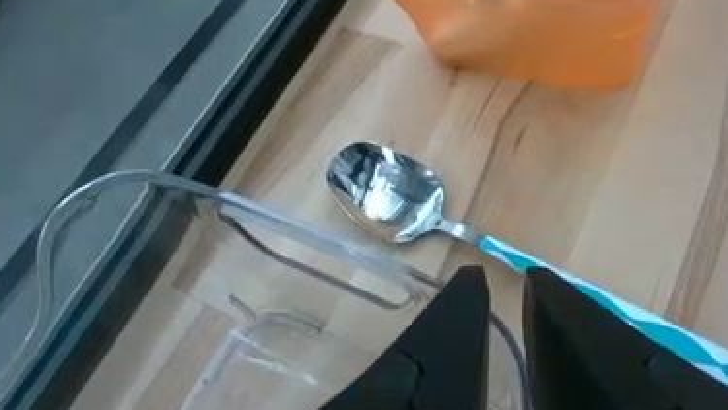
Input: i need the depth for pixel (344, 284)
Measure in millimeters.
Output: Approximately 293 mm.
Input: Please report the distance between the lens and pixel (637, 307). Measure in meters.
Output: Looks like 0.243 m.
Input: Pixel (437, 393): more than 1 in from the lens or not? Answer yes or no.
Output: Yes.
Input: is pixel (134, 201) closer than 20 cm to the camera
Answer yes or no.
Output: No.
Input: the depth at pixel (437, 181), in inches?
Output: It's roughly 11.5 in from the lens.
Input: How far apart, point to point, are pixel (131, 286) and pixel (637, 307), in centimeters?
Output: Around 23.6 cm.
